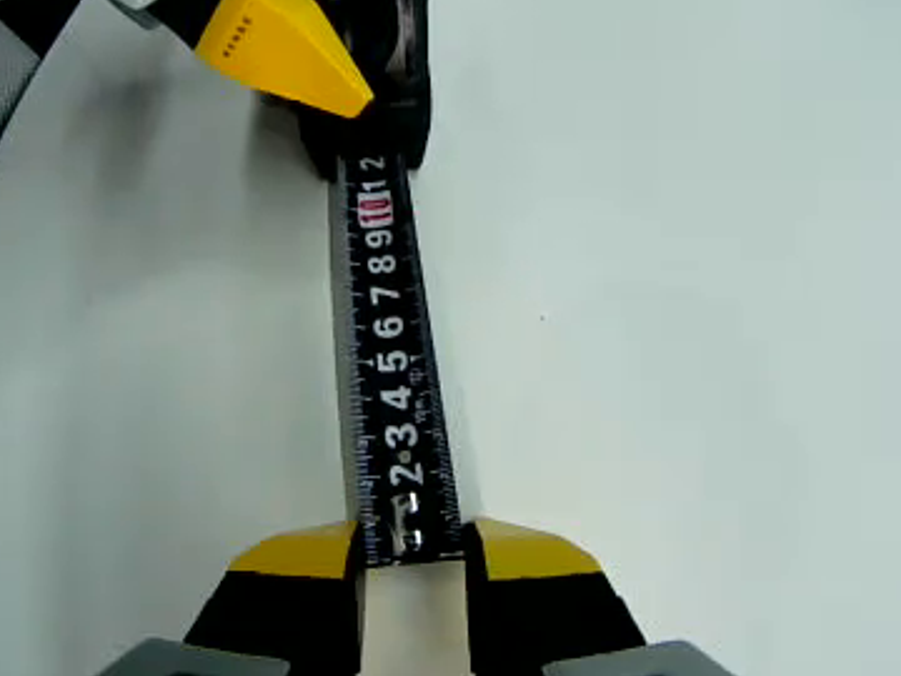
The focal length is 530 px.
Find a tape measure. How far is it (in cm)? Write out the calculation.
Pixel: (394, 424)
Opposite edges: (339, 365), (433, 351)
Size in pixels = √((433 − 339)² + (365 − 351)²) = 95 px
True size ≈ 2.5 cm
Depth = focal length × true size ÷ size in pixels = 530 × 2.5 ÷ 95 = 13.9 cm
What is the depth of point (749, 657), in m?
0.10
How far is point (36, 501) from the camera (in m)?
0.13
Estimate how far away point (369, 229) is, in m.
0.16
